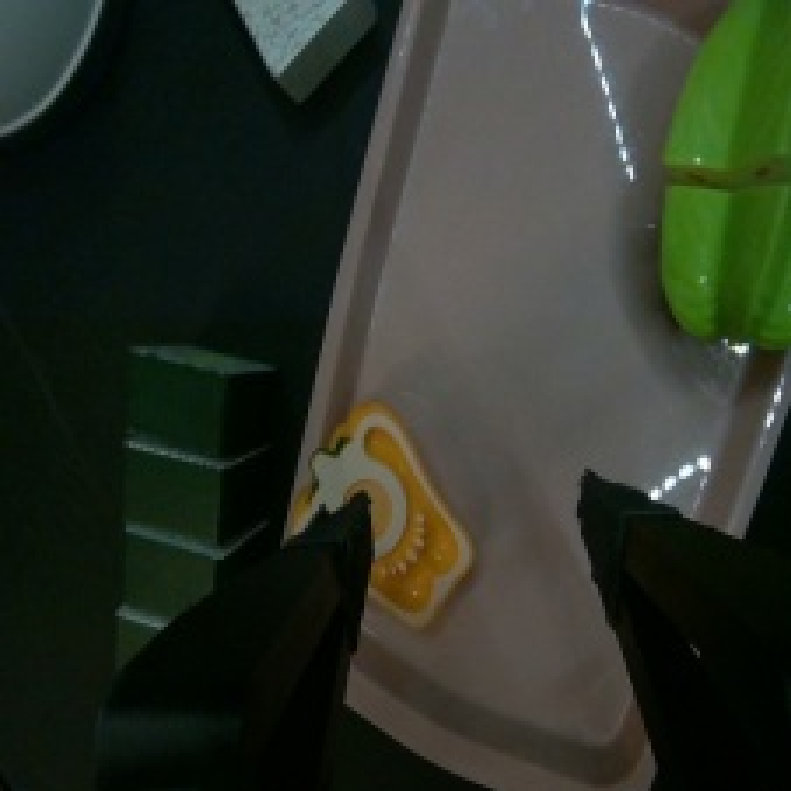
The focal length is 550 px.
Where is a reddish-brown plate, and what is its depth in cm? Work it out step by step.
Pixel: (530, 316)
Edges: (326, 334), (775, 442)
Span in the image = √((775 - 326)² + (442 - 334)²) = 462 px
Real span ≈ 14.5 cm
Distance from the camera = focal length × real span / span in the image = 550 × 14.5 / 462 = 17.3 cm
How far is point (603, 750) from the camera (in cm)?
18.9
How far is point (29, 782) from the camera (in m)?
0.223
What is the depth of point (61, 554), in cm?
21.4
